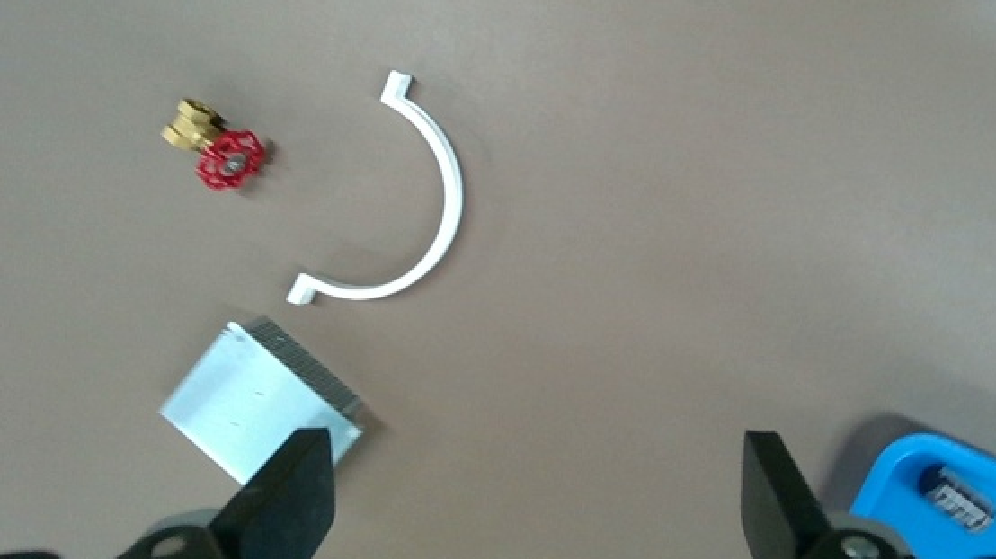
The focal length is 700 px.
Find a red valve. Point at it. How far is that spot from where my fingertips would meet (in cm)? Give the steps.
Where the fingertips would meet: pixel (537, 468), depth ≈ 16.4 cm
Red valve: pixel (234, 157), depth ≈ 52.2 cm
Ahead = object depth - fingertip depth = 52.2 - 16.4 = 35.8 cm
Right of the fingertips ≈ -25.0 cm
Down from the fingertips ≈ -9.8 cm
Straight-line distance = √(ahead² + right² + down²) = √(35.8² + (-25.0)² + (-9.8)²) = 44.8 cm
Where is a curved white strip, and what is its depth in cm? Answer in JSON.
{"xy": [310, 286], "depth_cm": 54.0}
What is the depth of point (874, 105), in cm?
52.1
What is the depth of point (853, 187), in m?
0.527
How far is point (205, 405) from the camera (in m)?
0.537
